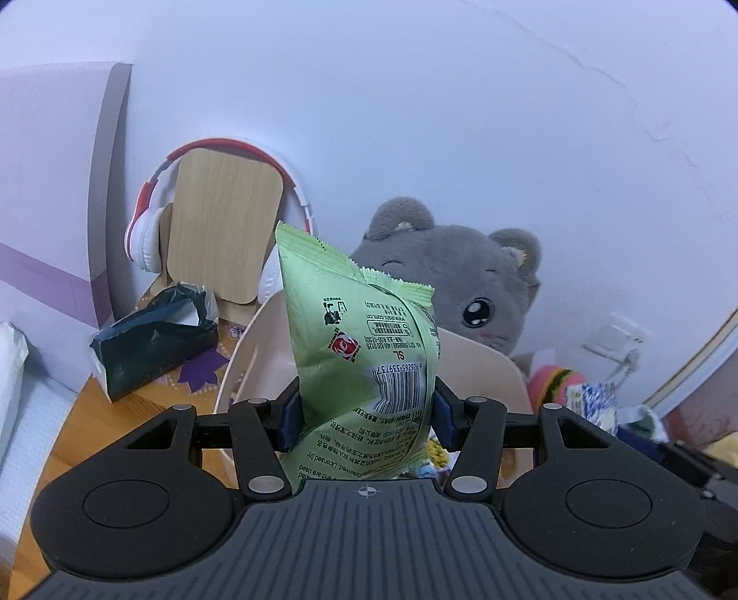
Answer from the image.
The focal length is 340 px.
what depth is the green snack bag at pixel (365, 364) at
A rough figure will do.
The green snack bag at pixel (365, 364) sits about 11 centimetres away.

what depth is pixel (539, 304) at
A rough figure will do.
Pixel (539, 304) sits about 47 centimetres away.

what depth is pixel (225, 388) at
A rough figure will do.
Pixel (225, 388) sits about 25 centimetres away.

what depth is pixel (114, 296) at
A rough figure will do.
Pixel (114, 296) sits about 50 centimetres away.

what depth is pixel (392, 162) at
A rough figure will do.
Pixel (392, 162) sits about 36 centimetres away.

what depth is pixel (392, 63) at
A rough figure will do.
Pixel (392, 63) sits about 29 centimetres away.

